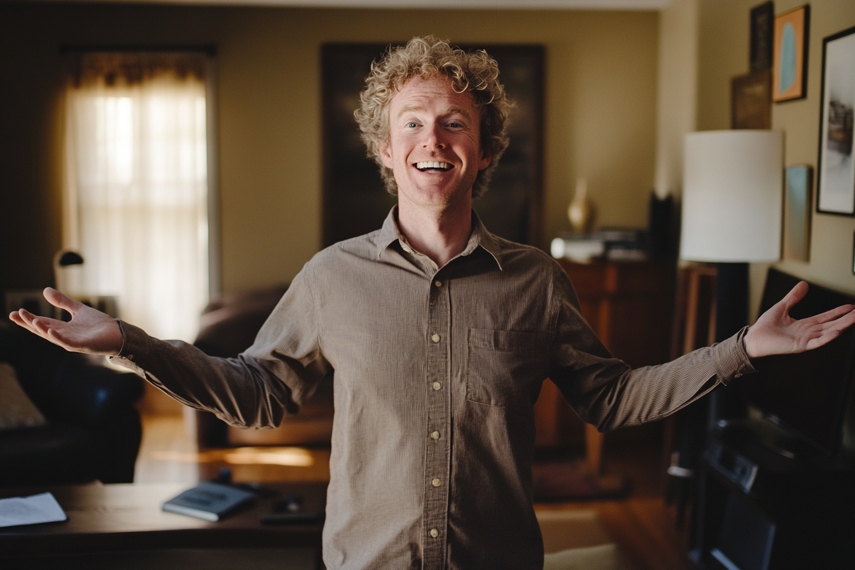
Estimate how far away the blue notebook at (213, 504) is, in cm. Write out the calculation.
Edges: (161, 507), (254, 496)
True size ≈ 29.8 cm
Apparent size = √((254 − 161)² + (507 − 496)²) = 94 px
Focal length ≈ 700 px
Distance = focal length × true size / apparent size = 700 × 29.8 / 94 = 221.9 cm
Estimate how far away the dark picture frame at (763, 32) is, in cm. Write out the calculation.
Edges: (762, 3), (761, 69)
True size ≈ 29.3 cm
Apparent size = √((762 − 761)² + (69 − 3)²) = 66 px
Distance = focal length × true size / apparent size = 700 × 29.3 / 66 = 310.8 cm
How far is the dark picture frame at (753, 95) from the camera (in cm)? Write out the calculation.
Edges: (752, 72), (752, 129)
True size ≈ 26.1 cm
Apparent size = 129 − 72 = 57 px
Distance = focal length × true size / apparent size = 700 × 26.1 / 57 = 320.5 cm
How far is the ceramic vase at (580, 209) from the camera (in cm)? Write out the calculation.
Edges: (580, 177), (580, 234)
True size ≈ 36.4 cm
Apparent size = 234 − 177 = 57 px
Distance = focal length × true size / apparent size = 700 × 36.4 / 57 = 447.0 cm
